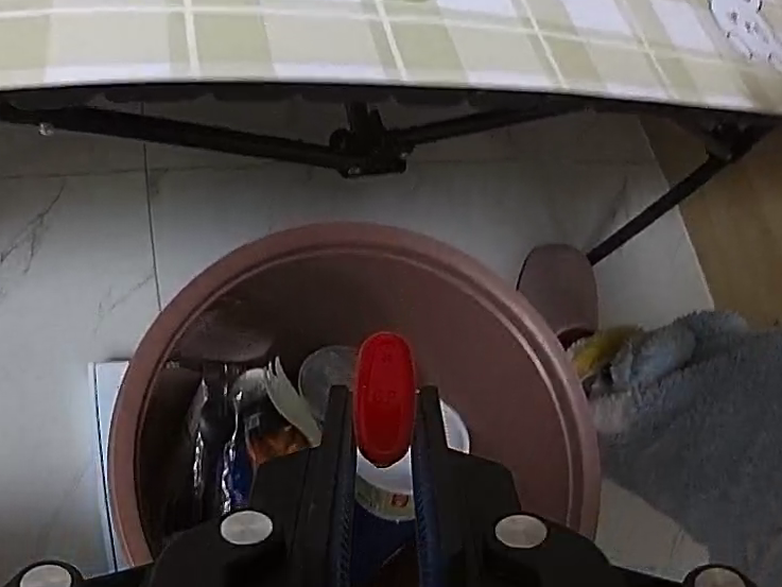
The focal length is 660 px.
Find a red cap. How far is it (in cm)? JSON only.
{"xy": [385, 380], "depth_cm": 11.9}
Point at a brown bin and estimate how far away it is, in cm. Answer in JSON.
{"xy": [320, 283], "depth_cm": 38.8}
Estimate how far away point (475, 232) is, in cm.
82.1
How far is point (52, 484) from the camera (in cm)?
52.1
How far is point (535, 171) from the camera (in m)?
0.91
